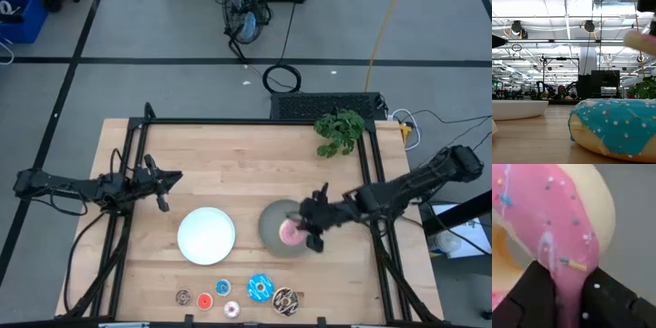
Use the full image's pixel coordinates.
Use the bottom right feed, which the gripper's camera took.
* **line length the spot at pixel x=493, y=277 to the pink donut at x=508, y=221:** 29 millimeters
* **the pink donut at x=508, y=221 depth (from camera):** 93 millimeters
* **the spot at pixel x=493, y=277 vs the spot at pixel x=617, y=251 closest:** The spot at pixel x=493, y=277
